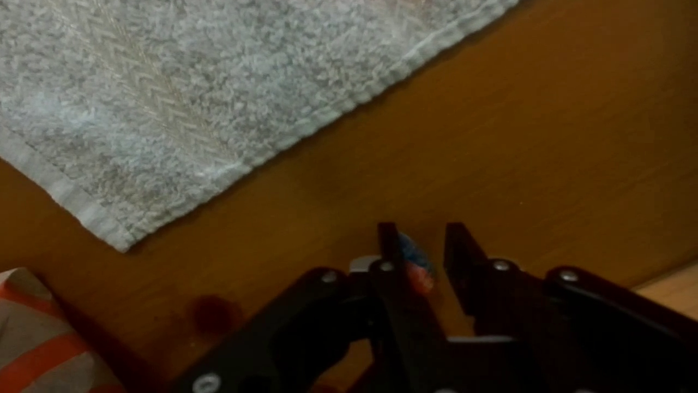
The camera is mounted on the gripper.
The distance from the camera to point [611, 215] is 18.1 centimeters.
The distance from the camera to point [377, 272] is 12.4 centimeters.
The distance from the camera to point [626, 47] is 15.1 centimeters.
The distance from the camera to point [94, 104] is 14.8 centimeters.
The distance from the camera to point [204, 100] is 14.9 centimeters.
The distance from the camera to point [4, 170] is 16.1 centimeters.
